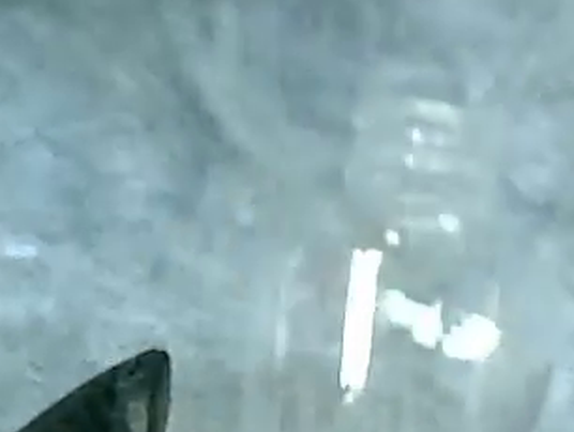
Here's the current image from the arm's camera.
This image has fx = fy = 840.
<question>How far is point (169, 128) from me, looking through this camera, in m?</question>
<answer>~0.127 m.</answer>
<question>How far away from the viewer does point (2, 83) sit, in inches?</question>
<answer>~4.9 in.</answer>
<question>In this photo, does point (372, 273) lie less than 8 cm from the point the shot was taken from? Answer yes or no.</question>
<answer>No.</answer>
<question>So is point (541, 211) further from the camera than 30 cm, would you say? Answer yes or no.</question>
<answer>No.</answer>
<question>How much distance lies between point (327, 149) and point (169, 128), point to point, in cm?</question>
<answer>~2.4 cm.</answer>
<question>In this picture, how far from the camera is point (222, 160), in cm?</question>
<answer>~12.8 cm.</answer>
